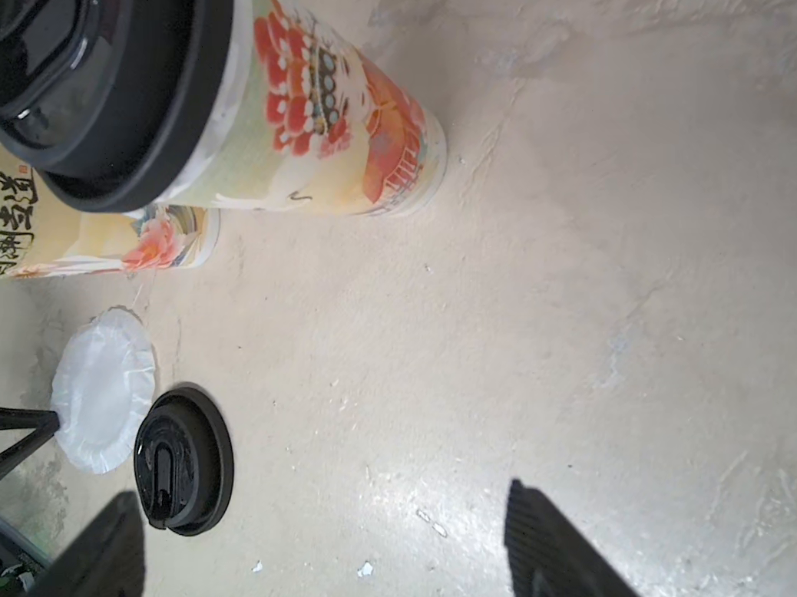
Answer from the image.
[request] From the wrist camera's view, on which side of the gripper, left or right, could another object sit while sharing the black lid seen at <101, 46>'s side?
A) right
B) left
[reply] B)
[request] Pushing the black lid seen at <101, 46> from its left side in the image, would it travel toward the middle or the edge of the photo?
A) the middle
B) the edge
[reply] A)
